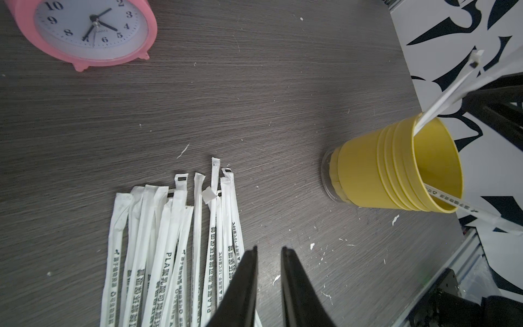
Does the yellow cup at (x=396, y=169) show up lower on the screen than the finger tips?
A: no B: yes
A: no

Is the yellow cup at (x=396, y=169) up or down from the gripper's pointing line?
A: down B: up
A: down

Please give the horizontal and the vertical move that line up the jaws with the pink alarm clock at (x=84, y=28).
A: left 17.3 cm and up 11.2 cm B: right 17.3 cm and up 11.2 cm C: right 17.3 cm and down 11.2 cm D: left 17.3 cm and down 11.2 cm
A: left 17.3 cm and up 11.2 cm

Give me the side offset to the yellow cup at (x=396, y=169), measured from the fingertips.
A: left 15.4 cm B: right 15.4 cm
B: right 15.4 cm

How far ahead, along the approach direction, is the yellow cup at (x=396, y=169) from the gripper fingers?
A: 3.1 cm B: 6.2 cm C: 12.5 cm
C: 12.5 cm

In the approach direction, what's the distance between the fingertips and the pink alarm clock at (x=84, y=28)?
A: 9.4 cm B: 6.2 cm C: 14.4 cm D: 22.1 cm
C: 14.4 cm

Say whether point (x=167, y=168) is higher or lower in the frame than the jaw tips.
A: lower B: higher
B: higher

